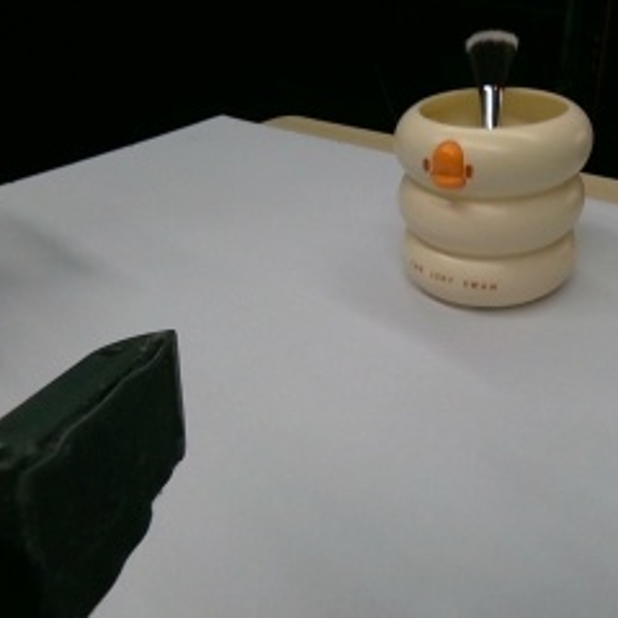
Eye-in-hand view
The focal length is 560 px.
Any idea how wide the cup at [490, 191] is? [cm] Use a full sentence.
The real-world width of the cup at [490, 191] is close to 9.7cm.

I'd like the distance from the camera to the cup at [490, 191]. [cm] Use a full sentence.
The picture puts the cup at [490, 191] at a depth of 26.7cm.

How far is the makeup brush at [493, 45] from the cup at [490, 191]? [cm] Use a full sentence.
The estimated distance from the cup at [490, 191] to the makeup brush at [493, 45] is 9.8cm.

